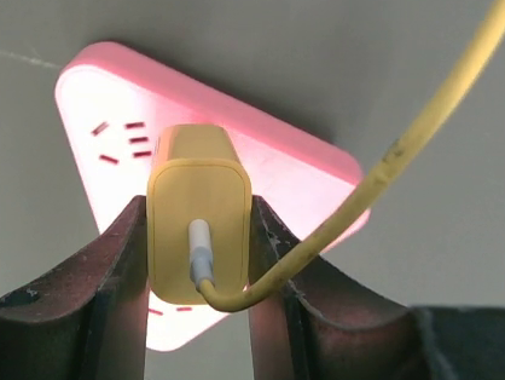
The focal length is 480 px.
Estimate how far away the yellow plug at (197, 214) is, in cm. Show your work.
Real size ~ 2.6 cm
Edge pixels: (147, 214), (249, 214)
Apparent size = 249 - 147 = 102 px
Depth = focal length * real size / apparent size = 480 * 2.6 / 102 = 12.2 cm
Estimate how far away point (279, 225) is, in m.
0.115
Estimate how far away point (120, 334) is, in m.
0.075
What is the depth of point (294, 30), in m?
0.210
